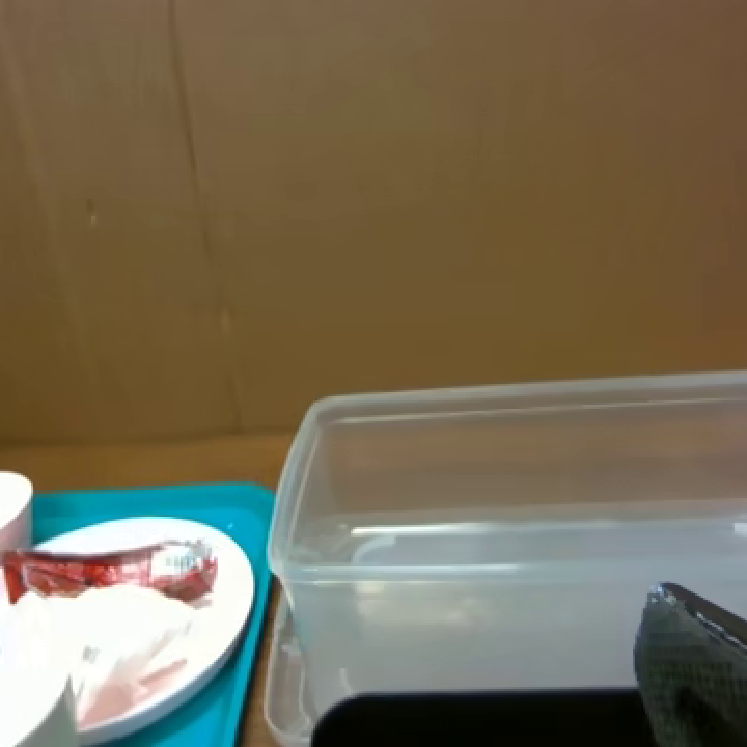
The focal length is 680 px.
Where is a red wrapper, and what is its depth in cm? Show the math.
Position in the image: (113, 571)
Edge pixels: (3, 572), (216, 570)
Apparent size = √((216 - 3)² + (572 - 570)²) = 213 px
Real size ≈ 13.7 cm
Distance from the camera = focal length · real size / apparent size = 680 · 13.7 / 213 = 43.7 cm
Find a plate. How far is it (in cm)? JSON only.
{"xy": [214, 611], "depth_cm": 40.6}
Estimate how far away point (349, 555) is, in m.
0.444
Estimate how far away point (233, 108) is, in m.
0.551
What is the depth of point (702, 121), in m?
0.514
